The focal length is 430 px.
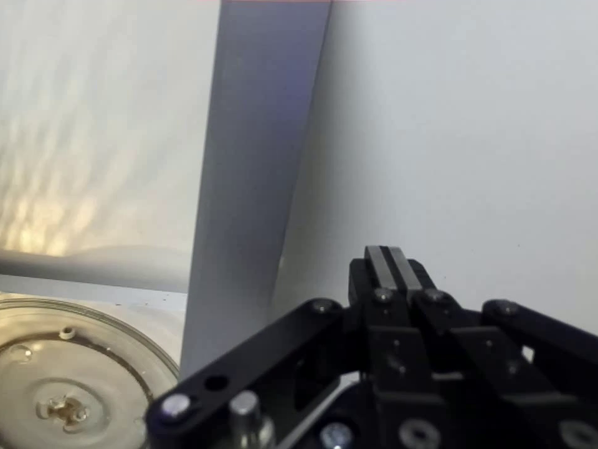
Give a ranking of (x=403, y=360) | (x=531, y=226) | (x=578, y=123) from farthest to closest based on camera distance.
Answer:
(x=531, y=226) > (x=578, y=123) > (x=403, y=360)

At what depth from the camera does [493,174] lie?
38.7cm

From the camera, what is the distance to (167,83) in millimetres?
352

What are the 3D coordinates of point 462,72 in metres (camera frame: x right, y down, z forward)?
(0.136, -0.126, 0.354)

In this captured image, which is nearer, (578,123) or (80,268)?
(578,123)

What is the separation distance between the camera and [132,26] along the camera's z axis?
336 mm

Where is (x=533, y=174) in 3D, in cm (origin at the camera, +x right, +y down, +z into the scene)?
(21.3, -4.6, 38.6)

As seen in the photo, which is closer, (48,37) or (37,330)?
(48,37)

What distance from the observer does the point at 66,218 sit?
0.395 metres

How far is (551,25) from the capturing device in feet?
1.121

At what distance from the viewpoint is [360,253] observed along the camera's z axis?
16.26 inches

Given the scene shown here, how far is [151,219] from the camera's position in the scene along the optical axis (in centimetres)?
39.7

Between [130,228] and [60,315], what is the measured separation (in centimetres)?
9.7

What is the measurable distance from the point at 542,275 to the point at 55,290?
0.466 m

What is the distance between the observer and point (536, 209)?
0.399 meters

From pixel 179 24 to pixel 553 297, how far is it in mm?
434

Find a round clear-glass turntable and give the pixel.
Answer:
(64, 387)

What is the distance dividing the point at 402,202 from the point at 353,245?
0.061 m
